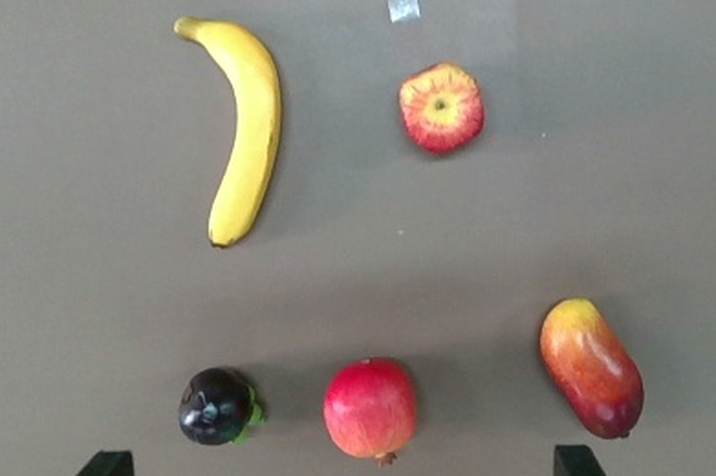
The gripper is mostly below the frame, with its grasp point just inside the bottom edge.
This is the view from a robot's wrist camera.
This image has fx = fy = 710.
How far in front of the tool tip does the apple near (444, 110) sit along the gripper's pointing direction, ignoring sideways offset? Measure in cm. 38.0 centimetres
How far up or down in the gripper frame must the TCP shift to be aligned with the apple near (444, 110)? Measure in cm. Up by 9.4 centimetres
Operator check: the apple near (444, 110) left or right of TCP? Right
